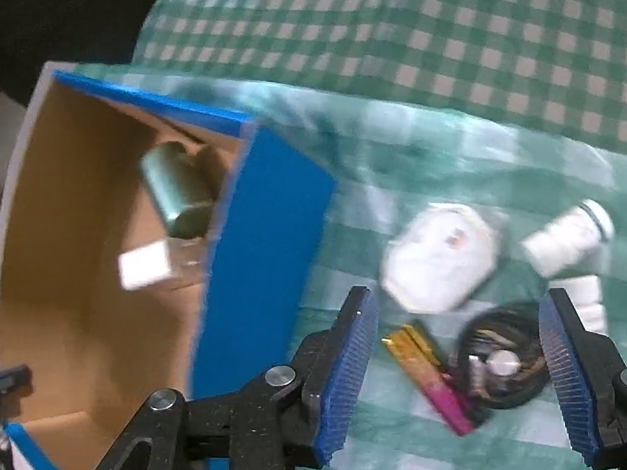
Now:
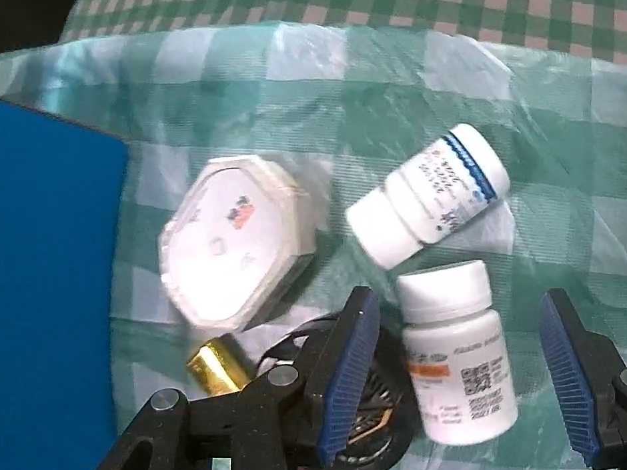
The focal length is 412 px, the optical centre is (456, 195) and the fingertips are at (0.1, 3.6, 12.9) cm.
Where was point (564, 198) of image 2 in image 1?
out of view
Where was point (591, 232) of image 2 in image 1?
out of view
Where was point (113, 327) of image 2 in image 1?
[300, 314]
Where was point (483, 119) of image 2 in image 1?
[596, 196]
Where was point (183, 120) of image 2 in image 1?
[390, 171]
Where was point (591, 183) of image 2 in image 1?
out of view
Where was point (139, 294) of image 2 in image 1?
[335, 289]
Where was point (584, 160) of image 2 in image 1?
out of view
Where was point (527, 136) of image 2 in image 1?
[617, 208]
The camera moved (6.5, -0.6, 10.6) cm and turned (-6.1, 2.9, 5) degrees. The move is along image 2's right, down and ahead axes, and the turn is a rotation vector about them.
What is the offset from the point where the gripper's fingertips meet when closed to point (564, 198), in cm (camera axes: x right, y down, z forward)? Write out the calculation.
Same point in image 1: out of view, so can't triangulate
Estimated depth ≈ 14.9 cm
Right of the camera = (x - centre x) * depth / focal length = (564 - 456) * 14.9 / 412 = 3.9 cm
Down from the camera = (y - centre y) * depth / focal length = (198 - 195) * 14.9 / 412 = 0.1 cm
Offset = (right, down, depth) - fingertips = (3.9, 0.1, 14.9) - (0.1, 3.6, 12.9) = (3.8, -3.5, 2.0) cm
Would closing now pinch that exact spot? no
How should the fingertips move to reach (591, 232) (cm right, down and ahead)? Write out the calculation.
Same point in image 1: out of view, so can't triangulate
Estimated depth ≈ 14.8 cm
Right of the camera ≈ 5.1 cm
Down from the camera ≈ 1.4 cm
Offset = (right, down, depth) - fingertips = (5.1, 1.4, 14.8) - (0.1, 3.6, 12.9) = (5.0, -2.2, 1.9) cm
Would closing now pinch that exact spot? no
